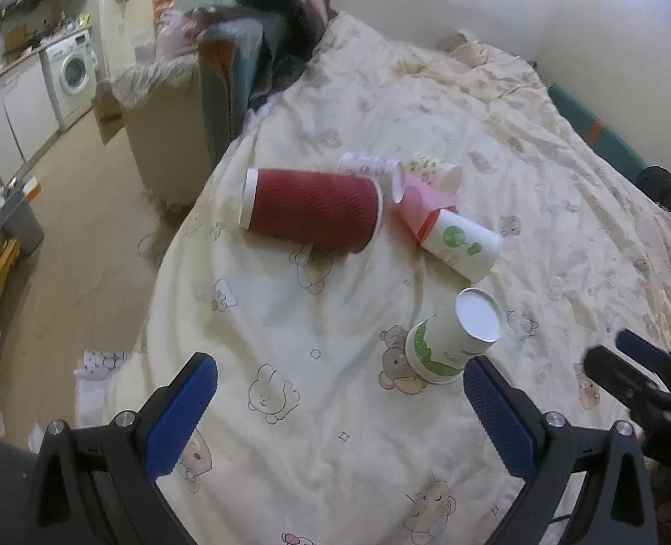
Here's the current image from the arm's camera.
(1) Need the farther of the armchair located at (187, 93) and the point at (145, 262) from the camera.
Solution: The farther one is the point at (145, 262).
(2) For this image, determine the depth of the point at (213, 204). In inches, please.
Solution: Close to 11.1 inches.
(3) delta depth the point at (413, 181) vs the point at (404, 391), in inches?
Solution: 4.9 inches more distance.
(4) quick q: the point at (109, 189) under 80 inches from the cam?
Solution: Yes
